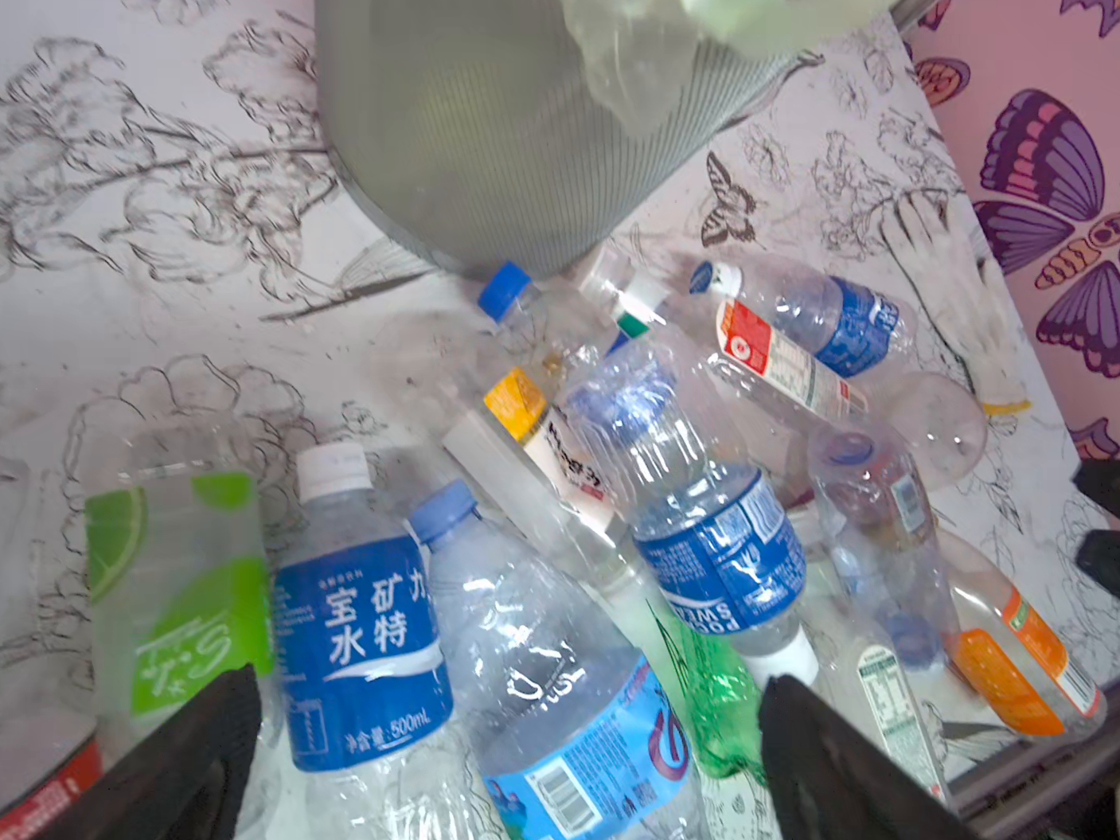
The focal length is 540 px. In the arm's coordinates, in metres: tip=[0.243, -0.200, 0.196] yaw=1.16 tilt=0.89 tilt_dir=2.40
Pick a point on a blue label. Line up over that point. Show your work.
Blue label: pixel (359, 650)
Spot straight below the gripper: (391, 655)
Offset right in the image ≈ -0.012 m
Offset up in the image ≈ 0.002 m
Image right, in the arm's axes = (cos(yaw), sin(yaw)) = (cos(1.16), sin(1.16)) = (0.399, 0.917)
Image up, in the arm's axes = (-sin(yaw), cos(yaw)) = (-0.917, 0.399)
Move = offset right × image right + offset up × image up = -0.012 × (0.399, 0.917) + 0.002 × (-0.917, 0.399) = (-0.007, -0.010) m
Goal = tip + move = (0.243, -0.200) + (-0.007, -0.010) = (0.236, -0.210) m
Distance to move = √((-0.007)² + (-0.010)²) = 0.012 m
Already lined up (within 0.02 m)? 0.012 < 0.02, so yes
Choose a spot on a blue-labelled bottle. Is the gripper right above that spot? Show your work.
Blue-labelled bottle: pixel (576, 736)
Spot straight below the gripper: (391, 655)
Offset right in the image ≈ 0.084 m
Offset up in the image ≈ -0.033 m
Image right, in the arm's axes = (cos(yaw), sin(yaw)) = (cos(1.16), sin(1.16)) = (0.399, 0.917)
Image up, in the arm's axes = (-sin(yaw), cos(yaw)) = (-0.917, 0.399)
Move = offset right × image right + offset up × image up = 0.084 × (0.399, 0.917) + (-0.033) × (-0.917, 0.399) = (0.064, 0.064) m
Goal = tip + move = (0.243, -0.200) + (0.064, 0.064) = (0.307, -0.136) m
Distance to move = √(0.064² + 0.064²) = 0.091 m
Lined up (within 0.02 m)? 0.091 ≥ 0.02, so no
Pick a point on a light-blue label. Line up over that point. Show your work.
Light-blue label: pixel (731, 567)
Spot straight below the gripper: (391, 655)
Offset right in the image ≈ 0.131 m
Offset up in the image ≈ 0.031 m
Image right, in the arm's axes = (cos(yaw), sin(yaw)) = (cos(1.16), sin(1.16)) = (0.399, 0.917)
Image up, in the arm's axes = (-sin(yaw), cos(yaw)) = (-0.917, 0.399)
Move = offset right × image right + offset up × image up = 0.131 × (0.399, 0.917) + 0.031 × (-0.917, 0.399) = (0.024, 0.132) m
Goal = tip + move = (0.243, -0.200) + (0.024, 0.132) = (0.267, -0.068) m
Distance to move = √(0.024² + 0.132²) = 0.134 m
Already lined up (within 0.02 m)? 0.134 ≥ 0.02, so no
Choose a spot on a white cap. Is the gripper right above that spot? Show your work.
White cap: pixel (333, 464)
Spot straight below the gripper: (391, 655)
Offset right in the image ≈ -0.028 m
Offset up in the image ≈ 0.071 m
Image right, in the arm's axes = (cos(yaw), sin(yaw)) = (cos(1.16), sin(1.16)) = (0.399, 0.917)
Image up, in the arm's axes = (-sin(yaw), cos(yaw)) = (-0.917, 0.399)
Move = offset right × image right + offset up × image up = -0.028 × (0.399, 0.917) + 0.071 × (-0.917, 0.399) = (-0.076, 0.003) m
Goal = tip + move = (0.243, -0.200) + (-0.076, 0.003) = (0.167, -0.197) m
Distance to move = √((-0.076)² + 0.003²) = 0.076 m
Lined up (within 0.02 m)? 0.076 ≥ 0.02, so no
